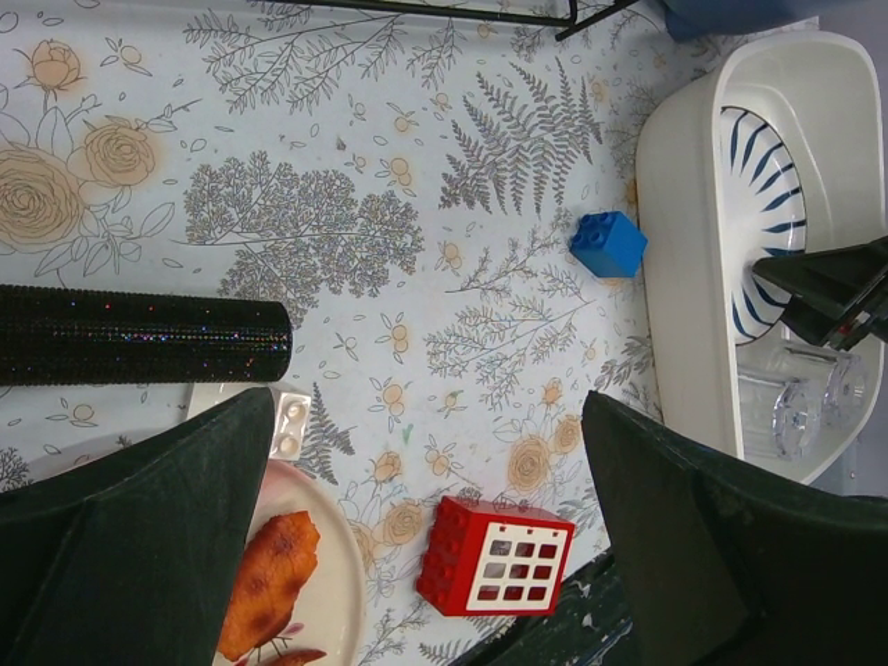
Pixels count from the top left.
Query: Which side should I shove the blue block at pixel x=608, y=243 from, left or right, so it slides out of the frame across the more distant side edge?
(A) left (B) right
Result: B
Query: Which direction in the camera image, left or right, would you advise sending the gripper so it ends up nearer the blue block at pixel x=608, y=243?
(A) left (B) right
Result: B
